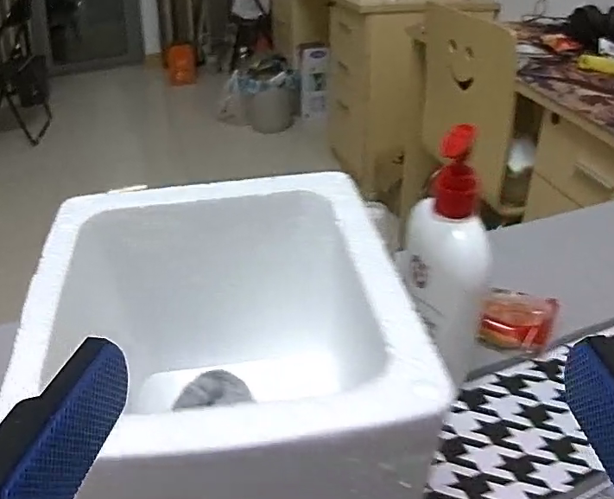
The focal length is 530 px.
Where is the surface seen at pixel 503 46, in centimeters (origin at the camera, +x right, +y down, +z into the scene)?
(39.9, -40.8, 97.5)

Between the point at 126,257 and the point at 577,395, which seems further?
the point at 126,257

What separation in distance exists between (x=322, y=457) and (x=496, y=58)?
1024 mm

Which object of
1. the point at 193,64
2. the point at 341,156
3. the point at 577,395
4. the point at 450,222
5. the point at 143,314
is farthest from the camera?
the point at 193,64

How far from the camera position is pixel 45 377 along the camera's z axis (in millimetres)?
195

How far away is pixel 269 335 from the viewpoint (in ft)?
1.182

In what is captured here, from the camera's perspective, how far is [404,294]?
0.758ft

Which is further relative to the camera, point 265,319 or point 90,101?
point 90,101

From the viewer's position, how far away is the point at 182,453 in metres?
0.169

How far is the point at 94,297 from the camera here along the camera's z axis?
0.276 meters

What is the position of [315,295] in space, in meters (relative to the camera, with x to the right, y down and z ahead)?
(0.005, 0.029, 0.337)

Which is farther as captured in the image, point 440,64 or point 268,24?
point 268,24

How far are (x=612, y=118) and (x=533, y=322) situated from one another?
2.034ft

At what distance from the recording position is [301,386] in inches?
14.24

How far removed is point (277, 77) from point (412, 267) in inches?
87.50

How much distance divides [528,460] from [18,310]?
161.5 cm

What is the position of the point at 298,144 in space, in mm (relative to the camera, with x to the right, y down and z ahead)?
(-42, -481, 2432)

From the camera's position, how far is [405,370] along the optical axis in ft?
0.641

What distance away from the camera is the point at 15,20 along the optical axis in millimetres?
2130

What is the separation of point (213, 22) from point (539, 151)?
8.574 feet

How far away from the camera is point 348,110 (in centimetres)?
202.6

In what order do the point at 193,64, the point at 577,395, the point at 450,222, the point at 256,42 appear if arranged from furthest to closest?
the point at 193,64
the point at 256,42
the point at 450,222
the point at 577,395

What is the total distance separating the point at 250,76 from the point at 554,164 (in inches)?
69.97
